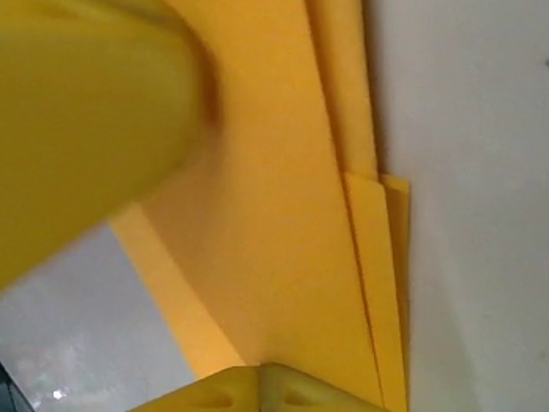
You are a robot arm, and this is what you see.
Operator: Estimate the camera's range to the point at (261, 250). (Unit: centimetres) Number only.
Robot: 8.3
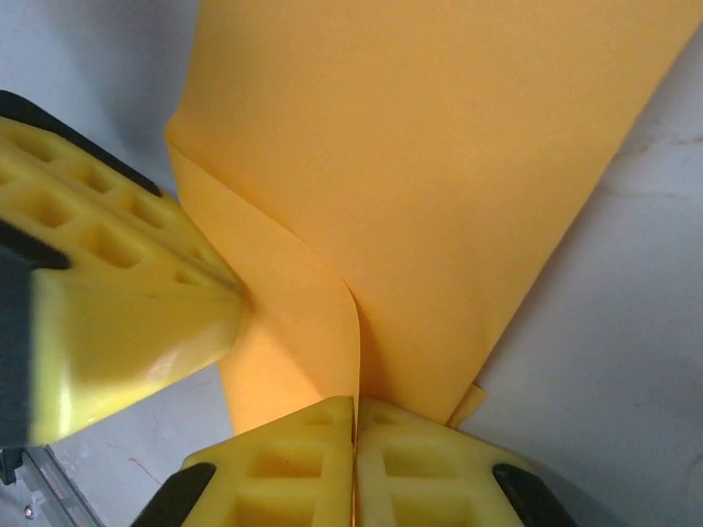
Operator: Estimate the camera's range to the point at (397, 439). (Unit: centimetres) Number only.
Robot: 7.1
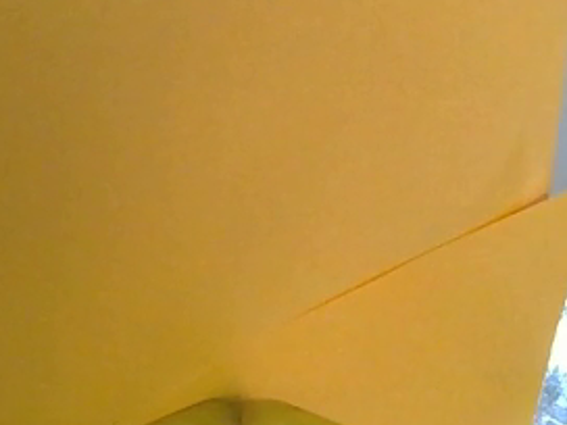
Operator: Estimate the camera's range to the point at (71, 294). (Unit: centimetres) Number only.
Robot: 7.2
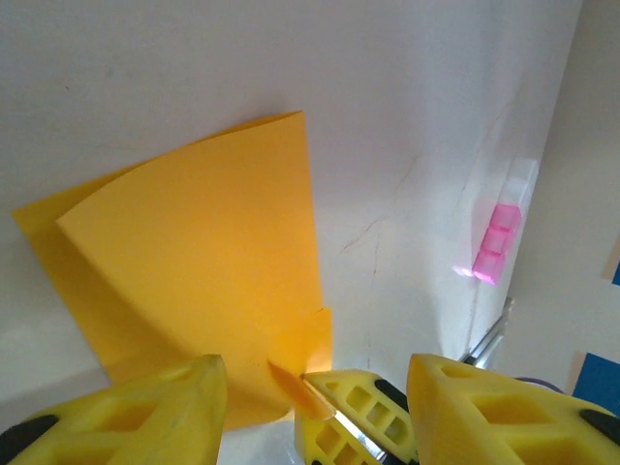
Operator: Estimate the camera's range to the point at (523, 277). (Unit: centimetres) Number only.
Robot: 66.0
